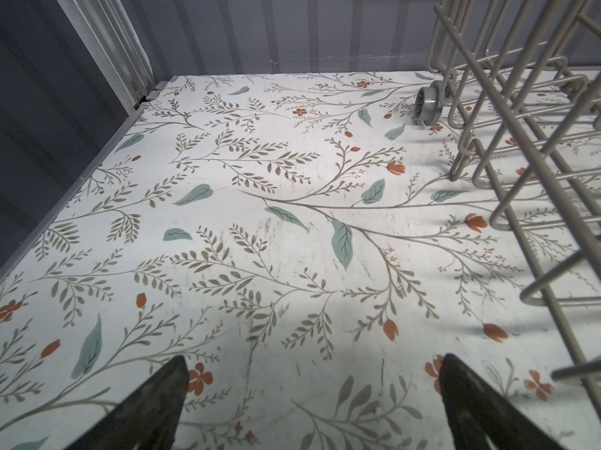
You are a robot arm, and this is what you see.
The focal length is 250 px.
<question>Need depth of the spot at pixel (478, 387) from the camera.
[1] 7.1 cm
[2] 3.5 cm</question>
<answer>1</answer>
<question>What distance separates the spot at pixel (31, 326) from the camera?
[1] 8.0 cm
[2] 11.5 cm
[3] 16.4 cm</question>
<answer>3</answer>
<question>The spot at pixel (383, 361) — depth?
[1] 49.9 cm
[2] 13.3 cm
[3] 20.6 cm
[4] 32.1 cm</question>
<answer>2</answer>
